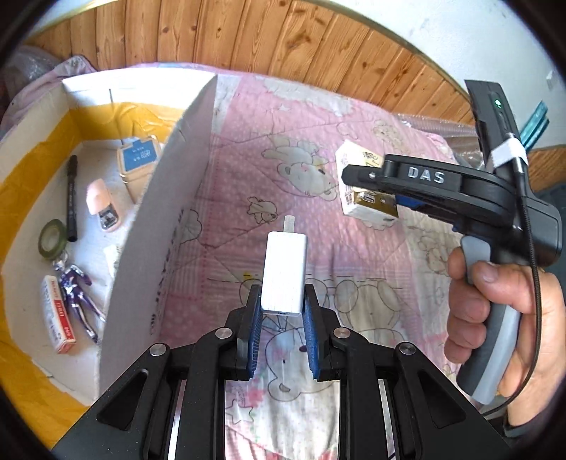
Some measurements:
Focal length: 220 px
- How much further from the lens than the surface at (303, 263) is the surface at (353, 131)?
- 27.9 cm
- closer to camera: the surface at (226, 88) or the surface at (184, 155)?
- the surface at (184, 155)
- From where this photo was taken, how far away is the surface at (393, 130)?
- 46.5 cm
